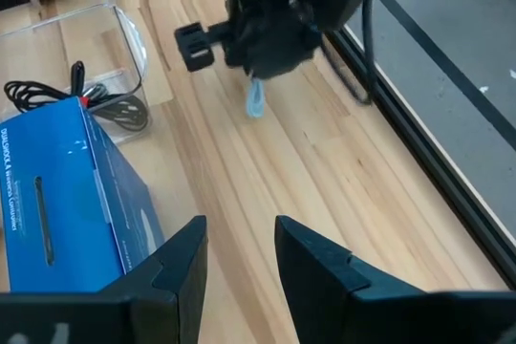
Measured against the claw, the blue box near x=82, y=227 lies left.
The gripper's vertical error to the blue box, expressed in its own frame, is 38 millimetres down.
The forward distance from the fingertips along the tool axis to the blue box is 64 millimetres.
